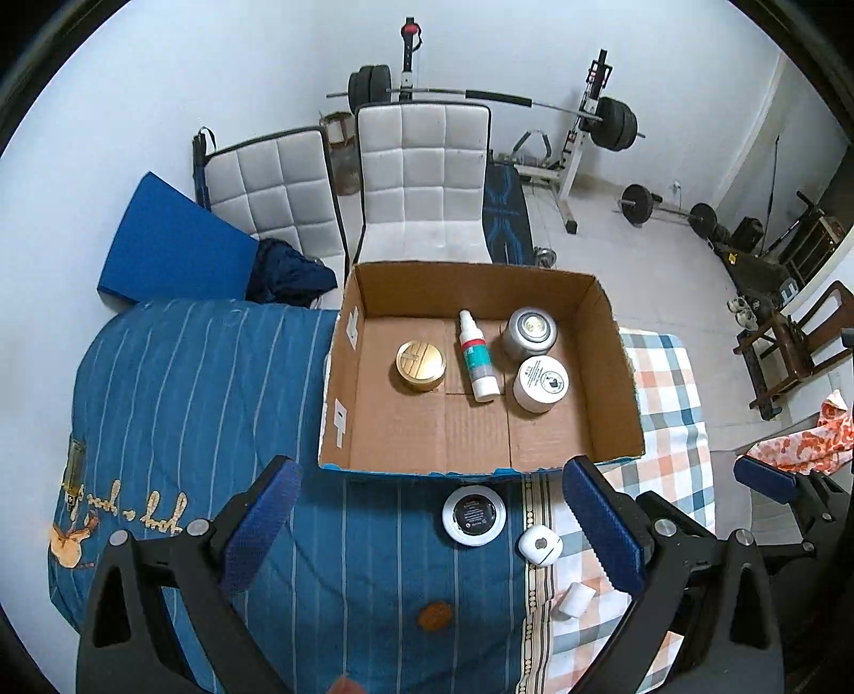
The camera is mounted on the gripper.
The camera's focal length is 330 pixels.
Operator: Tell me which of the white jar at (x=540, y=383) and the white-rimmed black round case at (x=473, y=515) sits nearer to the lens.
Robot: It looks like the white-rimmed black round case is nearer.
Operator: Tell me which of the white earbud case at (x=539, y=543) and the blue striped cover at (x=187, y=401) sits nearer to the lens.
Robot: It looks like the white earbud case is nearer.
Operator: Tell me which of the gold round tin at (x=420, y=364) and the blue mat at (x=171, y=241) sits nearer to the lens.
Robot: It looks like the gold round tin is nearer.
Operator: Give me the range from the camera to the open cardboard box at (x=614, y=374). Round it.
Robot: That's 37 centimetres.
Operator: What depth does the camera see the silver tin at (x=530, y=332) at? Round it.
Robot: 42 centimetres.
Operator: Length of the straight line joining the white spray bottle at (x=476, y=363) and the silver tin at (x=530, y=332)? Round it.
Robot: Close to 8 centimetres.
